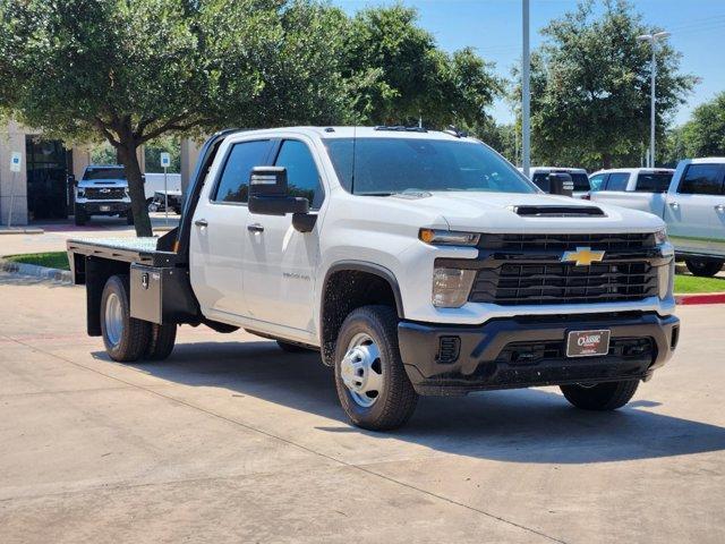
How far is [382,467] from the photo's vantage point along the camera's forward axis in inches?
255

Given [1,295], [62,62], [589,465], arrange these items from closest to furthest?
[589,465]
[1,295]
[62,62]

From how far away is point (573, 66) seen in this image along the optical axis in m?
45.7

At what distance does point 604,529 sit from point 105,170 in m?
38.2

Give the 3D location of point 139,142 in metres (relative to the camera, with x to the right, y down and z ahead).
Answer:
(-4.69, -2.73, 23.92)

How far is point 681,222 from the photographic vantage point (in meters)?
20.7

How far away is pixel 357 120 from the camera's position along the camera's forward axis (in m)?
26.5

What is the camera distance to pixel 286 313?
27.3 ft

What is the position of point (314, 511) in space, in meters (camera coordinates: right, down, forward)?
(-0.24, 1.18, 5.57)

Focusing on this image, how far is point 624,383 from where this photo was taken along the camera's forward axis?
805 cm

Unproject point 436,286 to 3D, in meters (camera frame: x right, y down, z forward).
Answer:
(0.45, 0.09, 6.82)

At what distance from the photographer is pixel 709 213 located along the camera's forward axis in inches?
794

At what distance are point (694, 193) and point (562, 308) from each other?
47.8 ft

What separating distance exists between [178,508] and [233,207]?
3815mm

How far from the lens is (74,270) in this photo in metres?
11.5

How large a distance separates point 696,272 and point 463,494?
17.2m

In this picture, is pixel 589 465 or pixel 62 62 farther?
pixel 62 62

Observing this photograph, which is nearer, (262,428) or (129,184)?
(262,428)

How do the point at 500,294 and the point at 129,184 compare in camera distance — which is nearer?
the point at 500,294

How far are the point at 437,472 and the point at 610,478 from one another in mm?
947

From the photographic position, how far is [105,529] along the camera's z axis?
17.3 feet

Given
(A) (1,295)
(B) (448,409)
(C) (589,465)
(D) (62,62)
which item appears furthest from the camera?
(D) (62,62)

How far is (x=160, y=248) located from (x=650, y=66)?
39.4 meters
